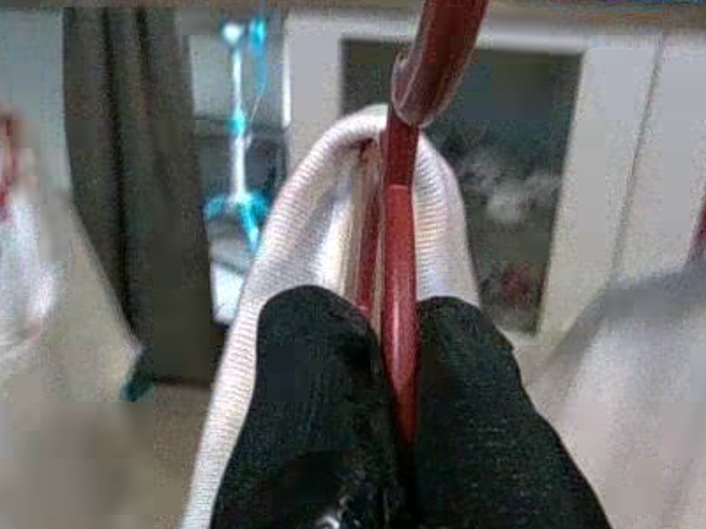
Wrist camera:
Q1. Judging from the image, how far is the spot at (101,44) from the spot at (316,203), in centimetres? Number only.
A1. 118

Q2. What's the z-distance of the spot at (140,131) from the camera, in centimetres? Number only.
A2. 123

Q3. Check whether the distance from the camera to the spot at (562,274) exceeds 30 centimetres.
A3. Yes

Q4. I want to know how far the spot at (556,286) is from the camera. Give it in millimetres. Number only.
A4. 820

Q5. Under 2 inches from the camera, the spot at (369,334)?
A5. No

